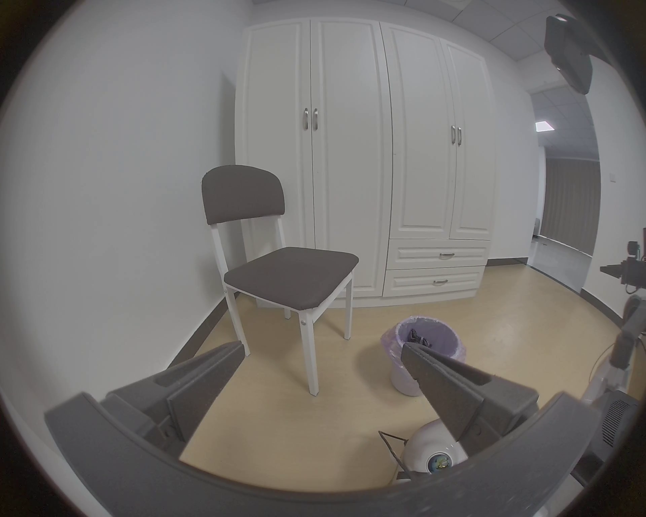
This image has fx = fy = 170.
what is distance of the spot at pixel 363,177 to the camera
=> 79.8 centimeters.
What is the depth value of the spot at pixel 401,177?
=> 79.3 centimeters.
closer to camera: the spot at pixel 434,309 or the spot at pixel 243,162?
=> The spot at pixel 243,162.
